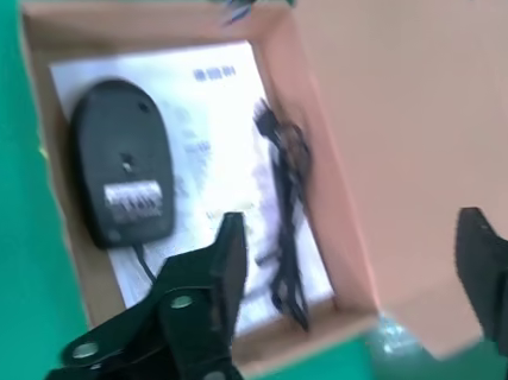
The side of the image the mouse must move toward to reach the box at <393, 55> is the right.
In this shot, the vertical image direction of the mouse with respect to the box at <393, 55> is down.
